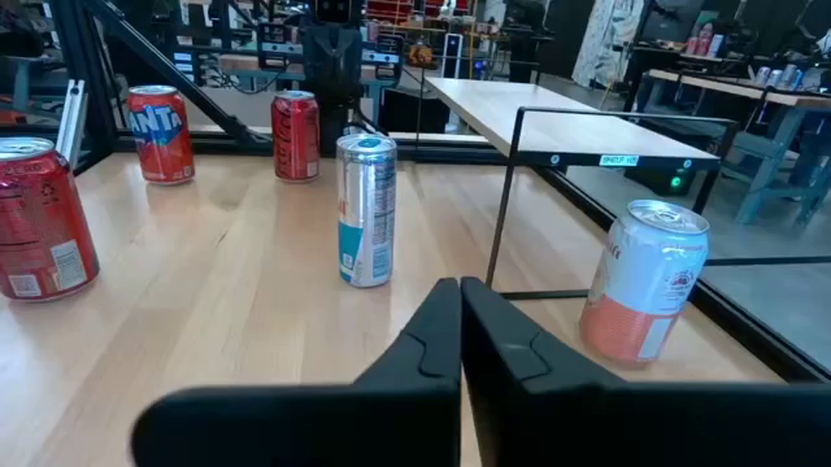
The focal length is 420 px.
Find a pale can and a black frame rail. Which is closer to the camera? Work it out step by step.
Pale can: pixel (653, 257), depth ≈ 29.0 cm
Black frame rail: pixel (521, 157), depth ≈ 34.0 cm
Compare the depths: 29.0 < 34.0
Closer to the camera: pale can
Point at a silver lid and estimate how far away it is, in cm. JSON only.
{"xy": [670, 218], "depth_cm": 29.8}
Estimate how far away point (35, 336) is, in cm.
31.1
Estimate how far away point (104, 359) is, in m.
0.30
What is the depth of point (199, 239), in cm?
45.4
